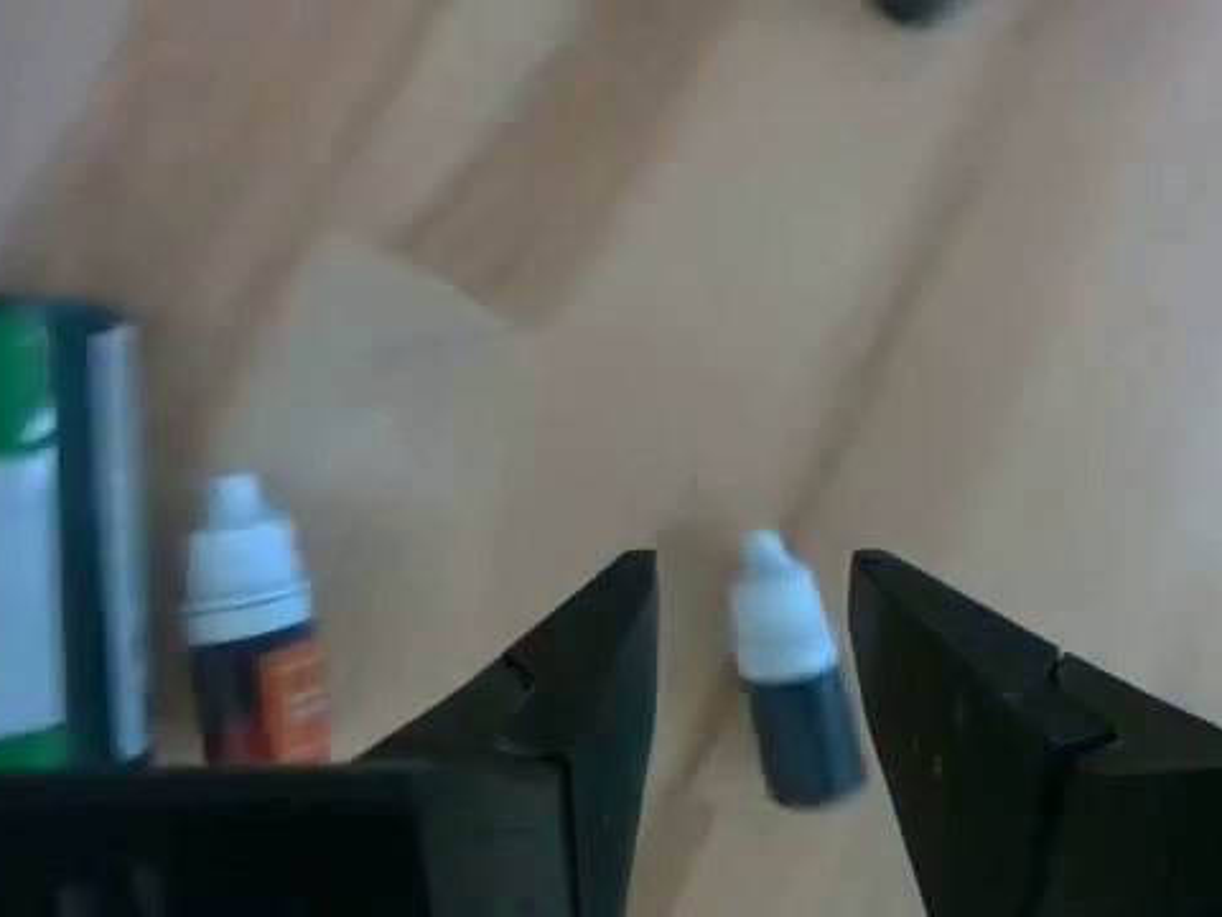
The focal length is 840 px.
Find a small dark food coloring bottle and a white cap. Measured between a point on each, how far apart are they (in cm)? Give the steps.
Small dark food coloring bottle: pixel (248, 610), depth ≈ 12.8 cm
White cap: pixel (785, 648), depth ≈ 13.9 cm
Difference across the image ≈ 8.5 cm
Depth difference = 13.9 - 12.8 = 1.1 cm
Total distance = √(difference across the image² + depth difference²) = √(8.5² + 1.1²) = 8.6 cm
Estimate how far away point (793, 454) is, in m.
0.159
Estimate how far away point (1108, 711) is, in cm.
6.6
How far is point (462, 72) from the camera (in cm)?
14.8
